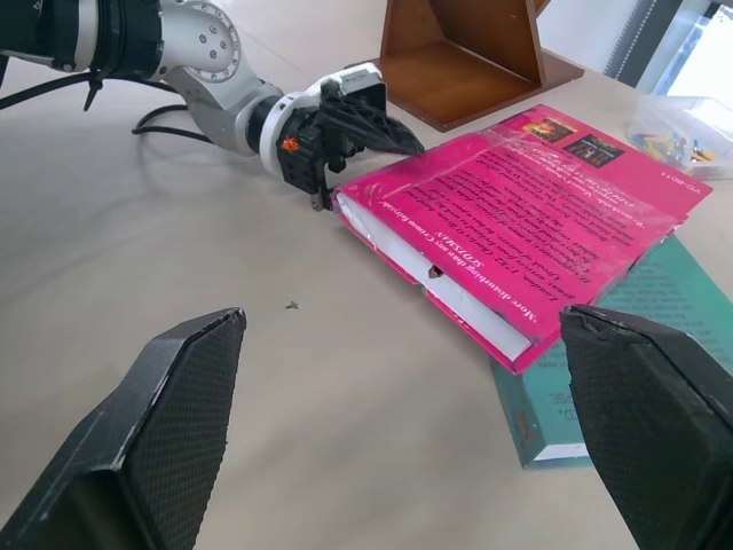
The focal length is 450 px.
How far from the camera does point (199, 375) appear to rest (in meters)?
0.076

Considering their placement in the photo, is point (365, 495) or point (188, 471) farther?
point (365, 495)

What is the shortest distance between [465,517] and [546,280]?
134 mm

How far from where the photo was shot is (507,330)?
23.6 cm

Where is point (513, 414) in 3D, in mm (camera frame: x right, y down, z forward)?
(86, 79, 252)

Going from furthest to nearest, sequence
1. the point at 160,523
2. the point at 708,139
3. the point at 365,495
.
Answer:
the point at 708,139 > the point at 365,495 > the point at 160,523

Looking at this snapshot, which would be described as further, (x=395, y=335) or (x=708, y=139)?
(x=708, y=139)

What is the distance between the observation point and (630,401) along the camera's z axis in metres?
0.073

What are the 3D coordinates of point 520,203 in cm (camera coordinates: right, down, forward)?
(10.9, -4.8, 30.7)

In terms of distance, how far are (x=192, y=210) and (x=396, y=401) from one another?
22.1 centimetres

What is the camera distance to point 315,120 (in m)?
0.316

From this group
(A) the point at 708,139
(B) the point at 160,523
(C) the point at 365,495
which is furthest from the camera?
(A) the point at 708,139

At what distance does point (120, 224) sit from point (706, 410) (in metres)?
0.366

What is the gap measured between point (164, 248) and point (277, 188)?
0.108 metres

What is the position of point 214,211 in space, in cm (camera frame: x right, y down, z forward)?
(-11.6, -5.0, 36.1)

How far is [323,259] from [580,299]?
0.572 feet

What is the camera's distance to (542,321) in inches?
9.30

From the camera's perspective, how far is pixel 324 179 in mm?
340

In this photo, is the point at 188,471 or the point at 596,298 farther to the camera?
the point at 596,298

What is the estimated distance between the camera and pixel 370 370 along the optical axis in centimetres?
27.5

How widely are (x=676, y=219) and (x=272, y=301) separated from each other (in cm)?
28.0

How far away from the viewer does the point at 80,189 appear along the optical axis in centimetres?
36.4

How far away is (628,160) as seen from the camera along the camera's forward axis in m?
0.353
